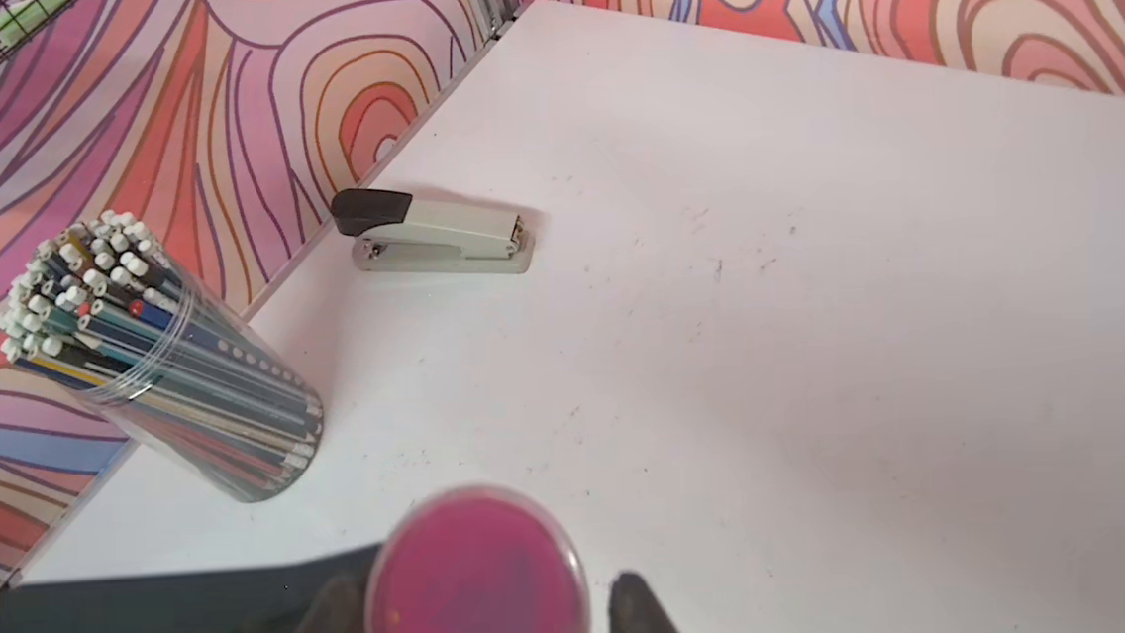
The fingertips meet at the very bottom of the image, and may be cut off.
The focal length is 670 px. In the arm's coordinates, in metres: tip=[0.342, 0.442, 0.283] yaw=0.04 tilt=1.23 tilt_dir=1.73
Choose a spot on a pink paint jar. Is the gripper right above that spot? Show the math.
Pink paint jar: at (478, 588)
Where the gripper would land: (509, 629)
Error right in the image ≈ -0.005 m
Error up in the image ≈ 0.005 m
Image right, in the arm's axes = (cos(yaw), sin(yaw)) = (cos(0.04), sin(0.04)) = (0.999, 0.040)
Image up, in the arm's axes = (-sin(yaw), cos(yaw)) = (-0.040, 0.999)
Move = error right × image right + error up × image up = -0.005 × (0.999, 0.040) + 0.005 × (-0.040, 0.999) = (-0.005, 0.005) m
Target = tip + move = (0.342, 0.442) + (-0.005, 0.005) = (0.337, 0.447) m
Length of the move = √((-0.005)² + 0.005²) = 0.007 m
Lined up (within 0.02 m)? 0.007 < 0.02, so yes
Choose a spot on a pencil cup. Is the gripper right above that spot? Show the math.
Pencil cup: at (208, 398)
Where the gripper would land: (509, 629)
Error right in the image ≈ -0.226 m
Error up in the image ≈ 0.163 m
Image right, in the arm's axes = (cos(yaw), sin(yaw)) = (cos(0.04), sin(0.04)) = (0.999, 0.040)
Image up, in the arm's axes = (-sin(yaw), cos(yaw)) = (-0.040, 0.999)
Move = error right × image right + error up × image up = -0.226 × (0.999, 0.040) + 0.163 × (-0.040, 0.999) = (-0.232, 0.154) m
Target = tip + move = (0.342, 0.442) + (-0.232, 0.154) = (0.110, 0.596) m
Length of the move = √((-0.232)² + 0.154²) = 0.278 m
Lined up (within 0.02 m)? 0.278 ≥ 0.02, so no
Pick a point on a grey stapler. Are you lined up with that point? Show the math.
Grey stapler: at (413, 233)
Where the gripper would land: (509, 629)
Error right in the image ≈ -0.135 m
Error up in the image ≈ 0.303 m
Image right, in the arm's axes = (cos(yaw), sin(yaw)) = (cos(0.04), sin(0.04)) = (0.999, 0.040)
Image up, in the arm's axes = (-sin(yaw), cos(yaw)) = (-0.040, 0.999)
Move = error right × image right + error up × image up = -0.135 × (0.999, 0.040) + 0.303 × (-0.040, 0.999) = (-0.147, 0.297) m
Target = tip + move = (0.342, 0.442) + (-0.147, 0.297) = (0.195, 0.739) m
Length of the move = √((-0.147)² + 0.297²) = 0.331 m
Lined up (within 0.02 m)? 0.331 ≥ 0.02, so no
